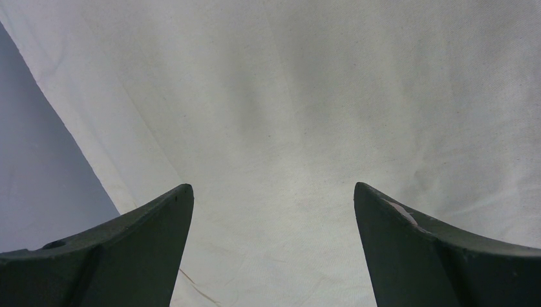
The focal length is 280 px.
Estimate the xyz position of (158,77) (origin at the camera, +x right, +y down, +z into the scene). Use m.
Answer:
(-0.086, -0.058, 0.214)

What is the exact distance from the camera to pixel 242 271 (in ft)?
0.92

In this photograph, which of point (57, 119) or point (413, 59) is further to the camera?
point (57, 119)

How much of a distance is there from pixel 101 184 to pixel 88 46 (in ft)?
0.45

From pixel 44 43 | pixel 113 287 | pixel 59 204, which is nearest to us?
pixel 113 287

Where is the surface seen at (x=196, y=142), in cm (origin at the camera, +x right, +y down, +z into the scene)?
(-6.1, -0.9, 22.9)

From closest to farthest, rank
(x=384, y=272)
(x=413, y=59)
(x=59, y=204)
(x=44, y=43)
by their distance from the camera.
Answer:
(x=384, y=272) < (x=413, y=59) < (x=44, y=43) < (x=59, y=204)

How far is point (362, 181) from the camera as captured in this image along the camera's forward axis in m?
0.20

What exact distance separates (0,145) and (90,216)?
105mm

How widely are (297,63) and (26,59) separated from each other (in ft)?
0.79

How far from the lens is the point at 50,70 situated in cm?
24.3

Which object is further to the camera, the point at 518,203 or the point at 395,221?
the point at 518,203

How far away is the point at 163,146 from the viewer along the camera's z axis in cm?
24.1

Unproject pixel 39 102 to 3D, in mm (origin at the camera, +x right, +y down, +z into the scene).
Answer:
(-215, -48, 262)

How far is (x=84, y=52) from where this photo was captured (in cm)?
22.5

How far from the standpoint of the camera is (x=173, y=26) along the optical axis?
0.637 feet

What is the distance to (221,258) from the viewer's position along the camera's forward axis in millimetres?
280

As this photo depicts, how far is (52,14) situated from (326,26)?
0.21 meters

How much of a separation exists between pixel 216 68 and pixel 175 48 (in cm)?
3.4

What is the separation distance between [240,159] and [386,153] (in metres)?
0.11

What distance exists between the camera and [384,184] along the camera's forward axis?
19.9 centimetres

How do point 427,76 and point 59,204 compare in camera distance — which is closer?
point 427,76

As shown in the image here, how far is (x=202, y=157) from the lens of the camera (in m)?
0.23
